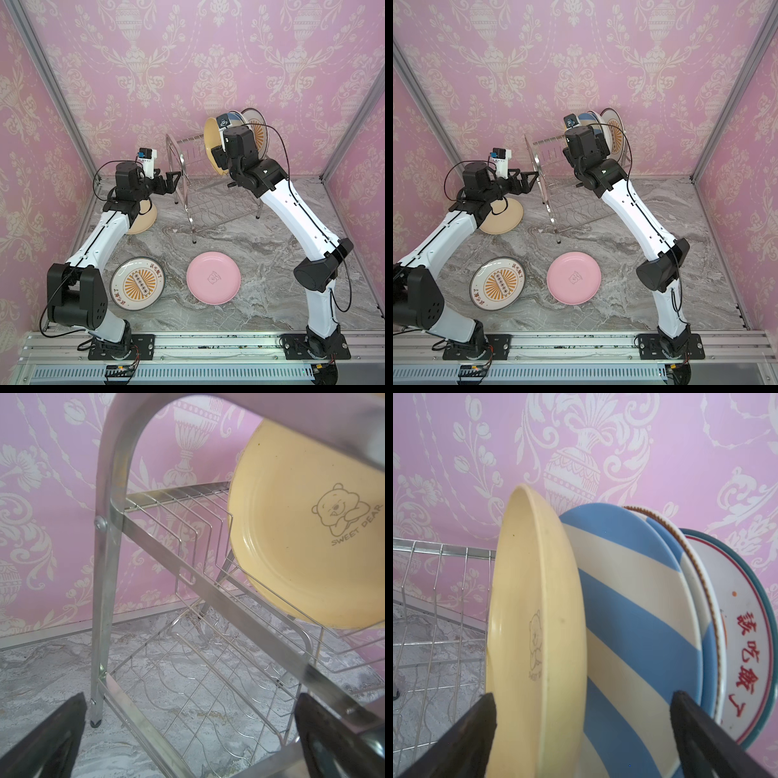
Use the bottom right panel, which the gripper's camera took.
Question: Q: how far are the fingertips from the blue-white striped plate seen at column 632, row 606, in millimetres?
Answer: 65 millimeters

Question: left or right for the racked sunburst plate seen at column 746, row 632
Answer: right

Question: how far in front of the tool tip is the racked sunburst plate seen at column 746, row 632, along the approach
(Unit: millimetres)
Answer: 60 millimeters

